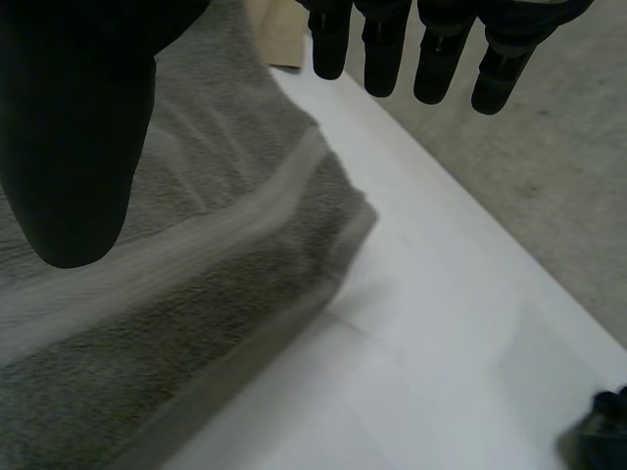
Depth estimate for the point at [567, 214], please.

59.8 centimeters

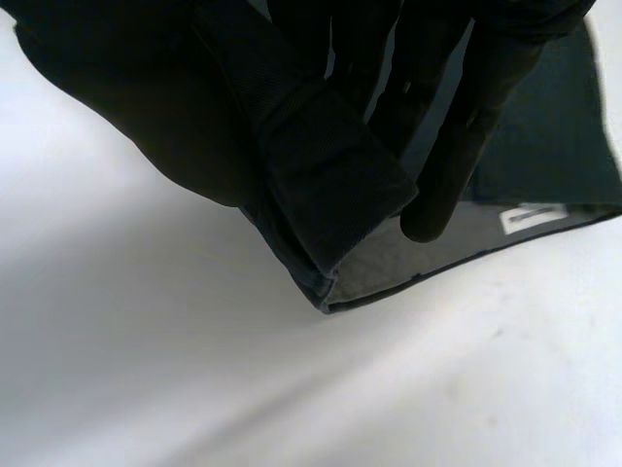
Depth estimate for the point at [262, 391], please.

19.6 centimeters

